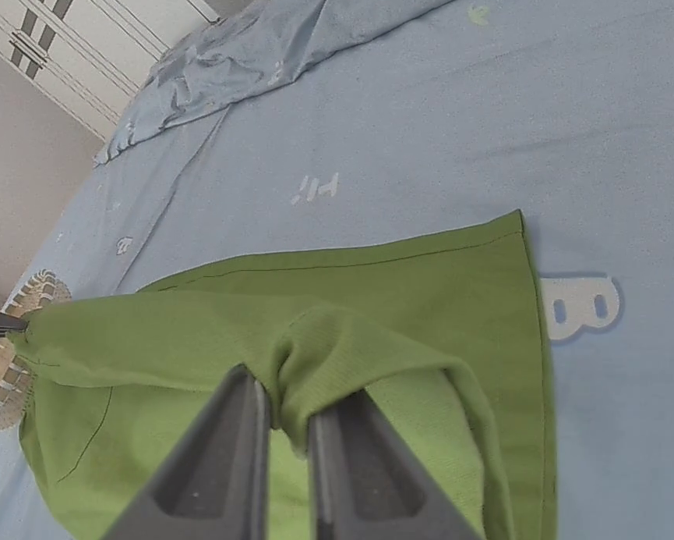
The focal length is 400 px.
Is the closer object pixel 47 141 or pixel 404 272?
pixel 404 272

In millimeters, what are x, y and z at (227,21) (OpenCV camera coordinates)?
(-272, -623, 873)

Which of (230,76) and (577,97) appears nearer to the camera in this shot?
(577,97)

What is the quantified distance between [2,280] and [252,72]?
3524mm

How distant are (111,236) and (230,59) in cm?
38.9

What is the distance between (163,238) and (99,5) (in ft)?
4.369

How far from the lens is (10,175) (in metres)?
2.677

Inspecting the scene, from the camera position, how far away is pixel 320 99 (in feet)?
1.449

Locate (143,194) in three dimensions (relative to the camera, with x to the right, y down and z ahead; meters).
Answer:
(-0.350, -0.125, 0.674)

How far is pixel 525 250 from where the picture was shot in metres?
0.209

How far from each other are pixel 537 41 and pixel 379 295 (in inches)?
9.03

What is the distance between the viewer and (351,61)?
0.442 meters

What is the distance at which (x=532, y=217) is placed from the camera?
220mm

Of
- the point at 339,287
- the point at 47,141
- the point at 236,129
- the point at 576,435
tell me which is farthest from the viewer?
the point at 47,141

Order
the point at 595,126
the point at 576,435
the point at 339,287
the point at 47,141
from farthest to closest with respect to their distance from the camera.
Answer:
the point at 47,141 → the point at 339,287 → the point at 595,126 → the point at 576,435

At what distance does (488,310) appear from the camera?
21.0 cm

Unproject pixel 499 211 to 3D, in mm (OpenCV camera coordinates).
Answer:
(97, -31, 235)

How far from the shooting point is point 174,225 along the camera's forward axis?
0.516 metres

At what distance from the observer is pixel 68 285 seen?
2.258ft

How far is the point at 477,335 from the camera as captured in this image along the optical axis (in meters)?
0.208

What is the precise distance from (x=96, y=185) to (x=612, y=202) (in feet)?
3.972

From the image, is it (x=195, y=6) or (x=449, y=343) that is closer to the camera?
(x=449, y=343)

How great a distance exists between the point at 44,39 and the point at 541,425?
2291 millimetres
